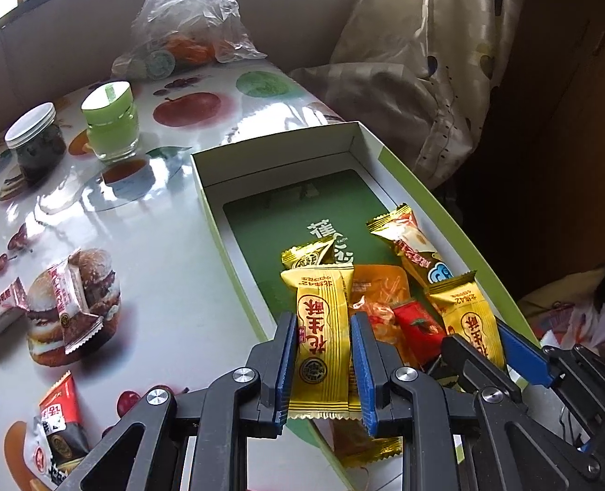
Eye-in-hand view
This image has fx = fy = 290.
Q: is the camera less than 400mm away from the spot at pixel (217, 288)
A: Yes
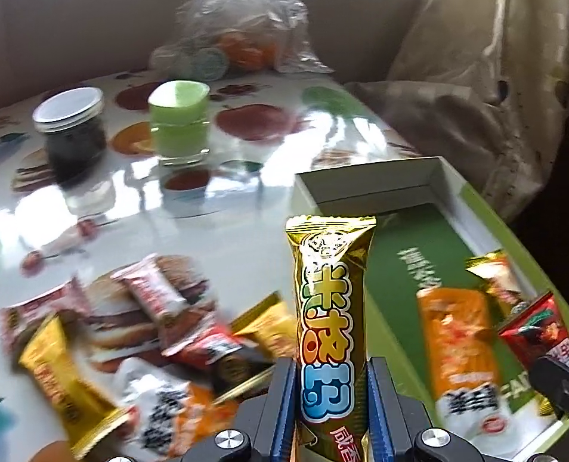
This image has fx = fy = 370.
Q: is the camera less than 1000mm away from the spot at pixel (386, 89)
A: Yes
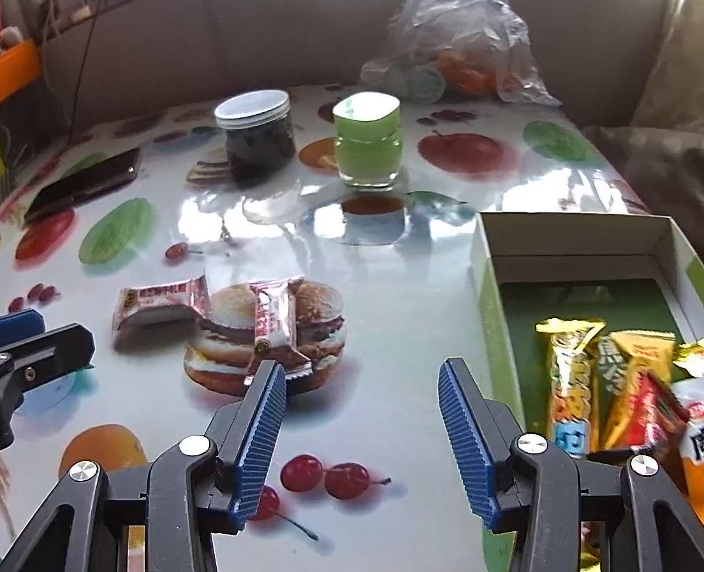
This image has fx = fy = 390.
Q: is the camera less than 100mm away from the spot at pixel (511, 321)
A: No
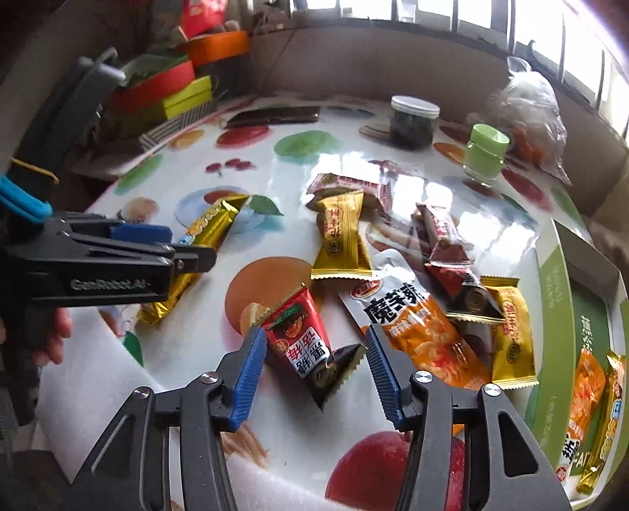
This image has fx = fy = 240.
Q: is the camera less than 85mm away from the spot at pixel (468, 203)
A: No
